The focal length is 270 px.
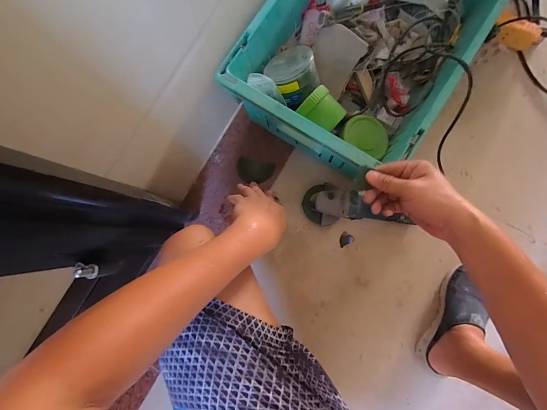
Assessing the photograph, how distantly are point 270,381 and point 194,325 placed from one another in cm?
12.6

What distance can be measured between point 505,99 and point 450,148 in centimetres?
20.3

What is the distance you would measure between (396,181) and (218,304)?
0.306 meters

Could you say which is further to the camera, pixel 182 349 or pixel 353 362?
pixel 353 362

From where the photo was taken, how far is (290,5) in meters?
0.603

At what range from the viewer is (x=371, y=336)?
687mm

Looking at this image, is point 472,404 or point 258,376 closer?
point 258,376

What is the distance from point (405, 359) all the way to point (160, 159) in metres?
0.764

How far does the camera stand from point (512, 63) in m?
0.740

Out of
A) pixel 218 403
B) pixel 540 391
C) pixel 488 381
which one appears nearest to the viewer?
pixel 540 391

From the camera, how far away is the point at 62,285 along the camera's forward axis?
786mm

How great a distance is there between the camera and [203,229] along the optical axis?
469 mm

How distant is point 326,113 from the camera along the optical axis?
60.4 cm

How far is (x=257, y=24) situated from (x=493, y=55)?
677mm

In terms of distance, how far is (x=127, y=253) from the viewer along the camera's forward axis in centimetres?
55.2

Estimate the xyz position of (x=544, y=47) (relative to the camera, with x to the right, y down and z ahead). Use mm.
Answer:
(736, -428, 724)

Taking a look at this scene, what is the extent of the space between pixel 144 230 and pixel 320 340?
0.508 meters

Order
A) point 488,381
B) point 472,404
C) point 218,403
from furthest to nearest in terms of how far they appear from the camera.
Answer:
point 472,404 > point 488,381 > point 218,403

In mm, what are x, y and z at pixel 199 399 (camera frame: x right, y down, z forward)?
(-95, 252, 345)

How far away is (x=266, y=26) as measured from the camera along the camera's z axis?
57.4cm

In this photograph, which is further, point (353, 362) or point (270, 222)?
point (353, 362)

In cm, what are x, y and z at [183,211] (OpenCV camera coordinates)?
(-21.8, 1.6, 64.1)

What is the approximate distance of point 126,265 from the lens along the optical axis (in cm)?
55.5
